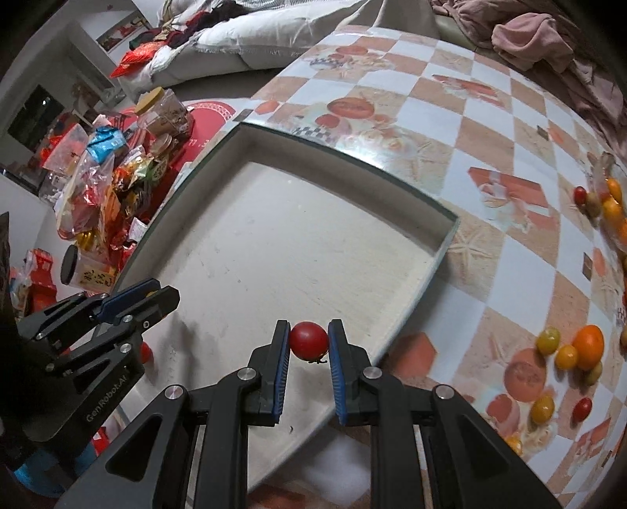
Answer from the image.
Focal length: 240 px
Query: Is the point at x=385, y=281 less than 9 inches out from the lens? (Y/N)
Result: Y.
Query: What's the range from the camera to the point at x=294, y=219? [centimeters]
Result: The point at x=294, y=219 has a depth from the camera of 18.7 centimeters.
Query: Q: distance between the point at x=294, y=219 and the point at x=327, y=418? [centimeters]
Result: As the crow flies, the point at x=294, y=219 to the point at x=327, y=418 is 14.3 centimeters.
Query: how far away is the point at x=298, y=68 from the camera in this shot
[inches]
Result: The estimated depth of the point at x=298, y=68 from the camera is 10.4 inches.
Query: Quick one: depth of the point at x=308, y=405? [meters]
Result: Along the camera's viewing axis, the point at x=308, y=405 is 0.144 meters out.
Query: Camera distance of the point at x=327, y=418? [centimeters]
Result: In this image, the depth of the point at x=327, y=418 is roughly 11.2 centimeters.
